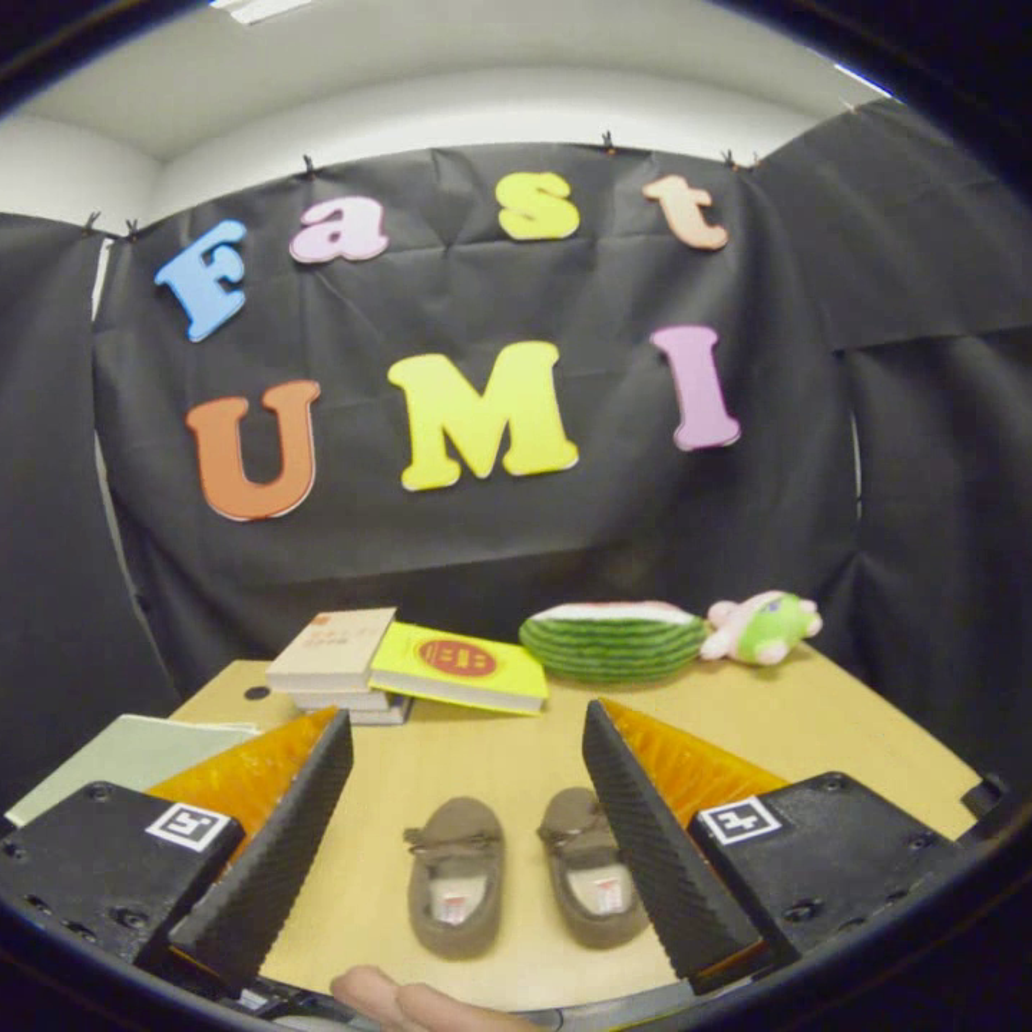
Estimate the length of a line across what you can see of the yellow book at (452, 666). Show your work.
Real span ~ 25.9 cm
Edge pixels: (376, 653), (545, 684)
Span in the image = sqrt((545 - 376)**2 + (684 - 653)**2) = 172 px
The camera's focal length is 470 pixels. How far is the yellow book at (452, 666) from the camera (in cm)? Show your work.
Depth = focal length * real span / span in the image = 470 * 25.9 / 172 = 70.8 cm
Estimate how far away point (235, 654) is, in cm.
103.2
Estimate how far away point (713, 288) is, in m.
0.843
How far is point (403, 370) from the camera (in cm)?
94.6
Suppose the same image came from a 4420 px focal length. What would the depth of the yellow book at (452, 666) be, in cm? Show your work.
Depth = focal length * real span / span in the image = 4420 * 25.9 / 172 = 665.6 cm
